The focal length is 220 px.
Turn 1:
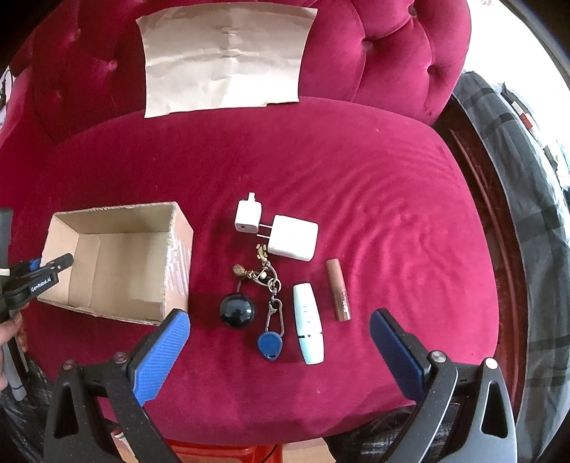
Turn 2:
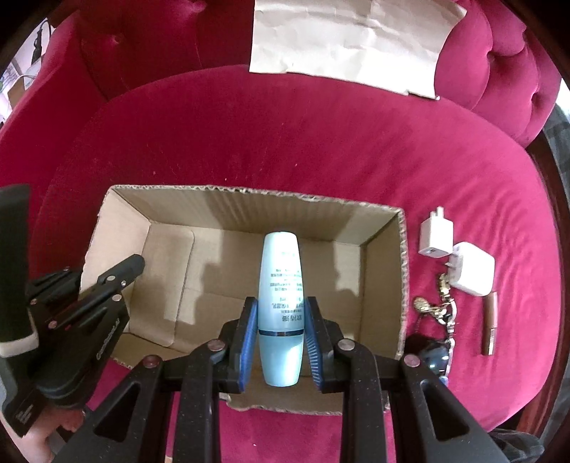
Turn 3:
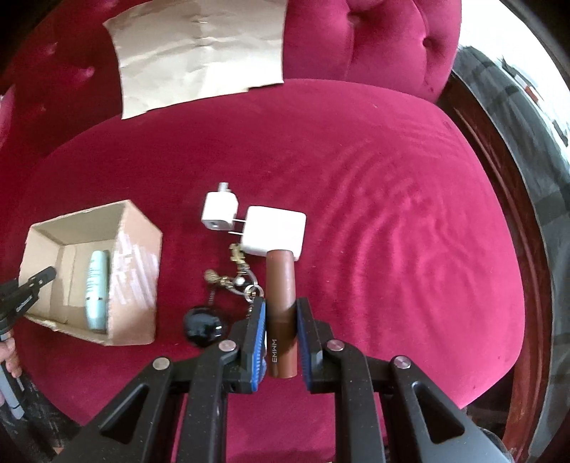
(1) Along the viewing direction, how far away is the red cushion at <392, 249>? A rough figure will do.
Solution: about 8 inches
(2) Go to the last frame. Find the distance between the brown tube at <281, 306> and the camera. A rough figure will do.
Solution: about 4 inches
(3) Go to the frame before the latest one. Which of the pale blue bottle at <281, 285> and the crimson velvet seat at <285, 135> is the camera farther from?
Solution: the crimson velvet seat
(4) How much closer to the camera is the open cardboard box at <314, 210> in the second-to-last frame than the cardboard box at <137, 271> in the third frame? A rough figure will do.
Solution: 1 inch
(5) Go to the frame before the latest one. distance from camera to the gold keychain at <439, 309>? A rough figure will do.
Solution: about 6 inches
